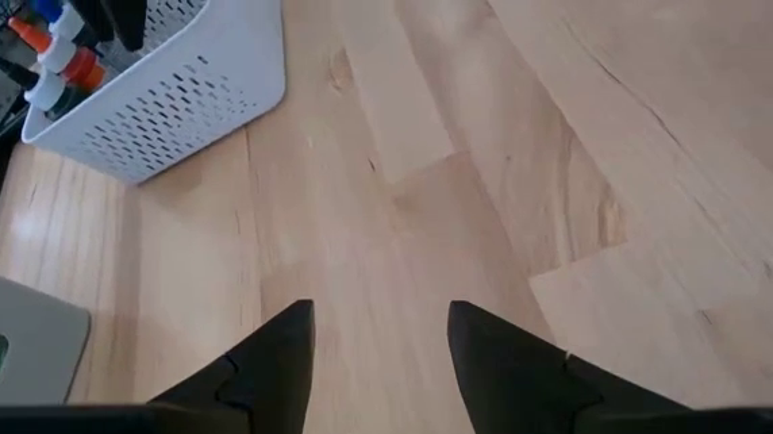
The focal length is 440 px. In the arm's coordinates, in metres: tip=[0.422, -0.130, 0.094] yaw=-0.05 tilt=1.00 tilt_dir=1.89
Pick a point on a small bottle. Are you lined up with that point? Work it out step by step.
Small bottle: at (68, 60)
Spot straight below the gripper: (482, 399)
Error right in the image ~ -0.251 m
Error up in the image ~ 0.262 m
Image right, in the arm's axes = (cos(yaw), sin(yaw)) = (cos(-0.05), sin(-0.05)) = (0.999, -0.050)
Image up, in the arm's axes = (-sin(yaw), cos(yaw)) = (0.050, 0.999)
Move = error right * image right + error up * image up = -0.251 * (0.999, -0.050) + 0.262 * (0.050, 0.999) = (-0.238, 0.274) m
Goal = tip + move = (0.422, -0.130) + (-0.238, 0.274) = (0.184, 0.144) m
Length of the move = sqrt((-0.238)**2 + 0.274**2) = 0.363 m
Lined up (within 0.02 m)? 0.363 >= 0.02, so no
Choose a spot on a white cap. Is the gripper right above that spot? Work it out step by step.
White cap: at (45, 95)
Spot straight below the gripper: (482, 399)
Error right in the image ~ -0.252 m
Error up in the image ~ 0.219 m
Image right, in the arm's axes = (cos(yaw), sin(yaw)) = (cos(-0.05), sin(-0.05)) = (0.999, -0.050)
Image up, in the arm's axes = (-sin(yaw), cos(yaw)) = (0.050, 0.999)
Move = error right * image right + error up * image up = -0.252 * (0.999, -0.050) + 0.219 * (0.050, 0.999) = (-0.241, 0.231) m
Goal = tip + move = (0.422, -0.130) + (-0.241, 0.231) = (0.181, 0.101) m
Length of the move = sqrt((-0.241)**2 + 0.231**2) = 0.334 m
Lined up (within 0.02 m)? 0.334 >= 0.02, so no
